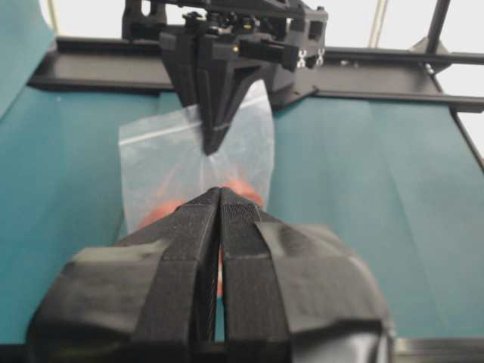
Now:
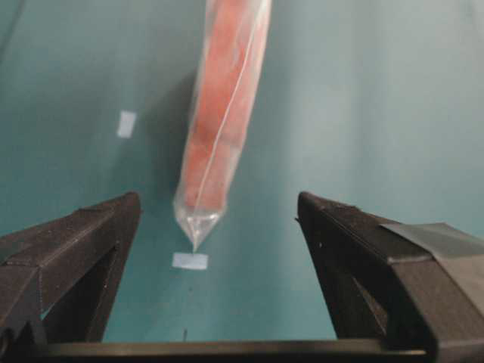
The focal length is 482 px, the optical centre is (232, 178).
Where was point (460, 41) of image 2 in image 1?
[398, 216]
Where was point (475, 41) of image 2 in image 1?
[409, 214]
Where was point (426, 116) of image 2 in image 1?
[378, 267]
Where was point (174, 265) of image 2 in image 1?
out of view
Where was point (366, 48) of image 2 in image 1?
[333, 228]
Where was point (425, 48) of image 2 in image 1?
[374, 223]
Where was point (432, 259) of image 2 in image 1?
on the gripper
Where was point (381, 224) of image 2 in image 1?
on the gripper
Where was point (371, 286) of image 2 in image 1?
on the gripper
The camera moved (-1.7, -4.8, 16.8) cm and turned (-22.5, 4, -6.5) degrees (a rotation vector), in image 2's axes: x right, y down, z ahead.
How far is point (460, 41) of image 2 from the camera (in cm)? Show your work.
Same point in image 1: (398, 216)
Lens distortion: small
Without the rotation = (398, 216) rotated by (22.5, -4, 6.5) degrees = (372, 41)
Parallax in x = 372 - 460 = -88 px
Pixels from centre = 372 - 232 = 140 px
Depth = (focal length · move right - pixels from centre · move ahead) / parallax = (482 · (-1.7) - 140 · 16.8) / (-88) = (-819.4 - 2352) / (-88) = -3171.4 / (-88) = 36.0 cm
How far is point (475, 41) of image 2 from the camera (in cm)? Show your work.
Same point in image 1: (409, 214)
Lens distortion: small
Without the rotation = (409, 214) rotated by (22.5, -4, 6.5) degrees = (383, 40)
Parallax in x = 383 - 475 = -92 px
Pixels from centre = 383 - 232 = 151 px
Depth = (focal length · move right - pixels from centre · move ahead) / parallax = (482 · (-1.7) - 151 · 16.8) / (-92) = (-819.4 - 2536.8) / (-92) = -3356.2 / (-92) = 36.5 cm
